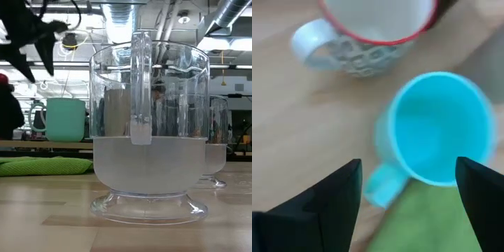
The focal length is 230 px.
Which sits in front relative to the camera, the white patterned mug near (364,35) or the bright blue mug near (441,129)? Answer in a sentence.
That's the white patterned mug.

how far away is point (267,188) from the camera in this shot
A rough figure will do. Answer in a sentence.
It's 22 cm away.

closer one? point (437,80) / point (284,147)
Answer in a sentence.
Point (437,80) is the nearer one.

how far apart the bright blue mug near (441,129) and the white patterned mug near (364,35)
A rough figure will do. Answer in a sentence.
It's about 14 cm.

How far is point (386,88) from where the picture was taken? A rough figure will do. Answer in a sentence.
I'd say 26 cm.

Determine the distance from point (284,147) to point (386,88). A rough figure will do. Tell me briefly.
Close to 12 cm.

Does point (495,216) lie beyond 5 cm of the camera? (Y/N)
Y

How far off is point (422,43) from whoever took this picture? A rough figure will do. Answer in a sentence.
It's 27 cm away.

